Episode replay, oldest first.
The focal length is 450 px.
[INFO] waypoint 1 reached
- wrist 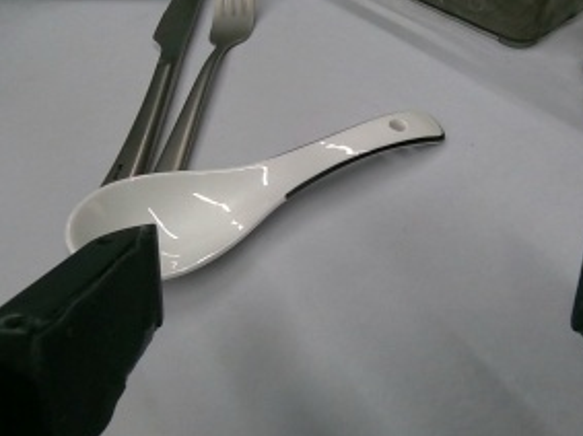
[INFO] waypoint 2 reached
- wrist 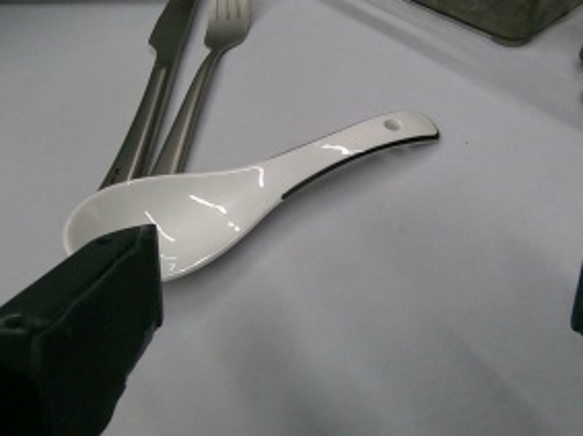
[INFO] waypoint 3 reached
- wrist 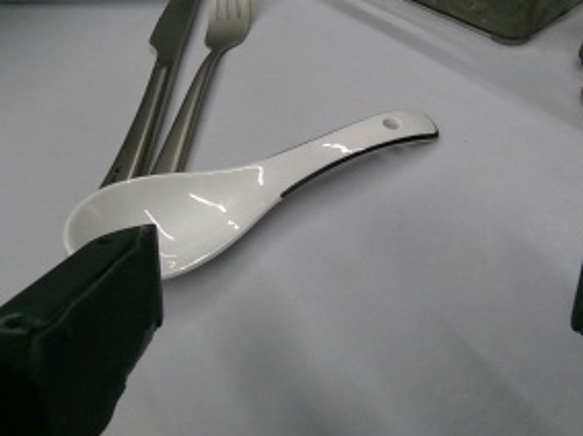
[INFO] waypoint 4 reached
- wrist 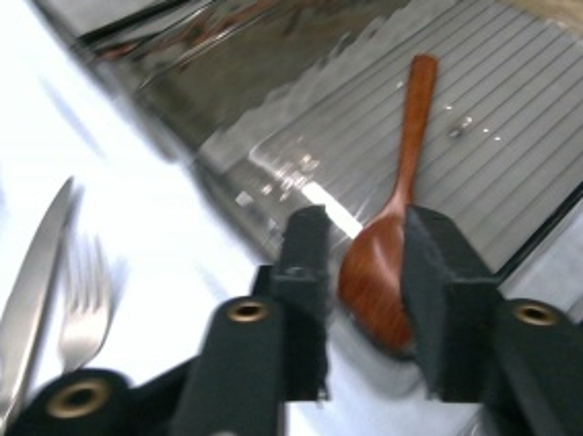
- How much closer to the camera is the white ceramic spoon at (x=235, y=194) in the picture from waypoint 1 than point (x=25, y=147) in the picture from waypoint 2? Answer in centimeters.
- 5.7 cm
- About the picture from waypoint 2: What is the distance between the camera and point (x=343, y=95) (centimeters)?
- approximately 19.4 cm
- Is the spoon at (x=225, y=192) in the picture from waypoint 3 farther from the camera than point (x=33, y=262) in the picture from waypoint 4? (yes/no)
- no
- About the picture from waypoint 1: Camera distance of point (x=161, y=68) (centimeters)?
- approximately 22.1 cm
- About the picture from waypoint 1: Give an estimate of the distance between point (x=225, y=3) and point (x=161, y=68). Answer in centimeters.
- approximately 6.0 cm
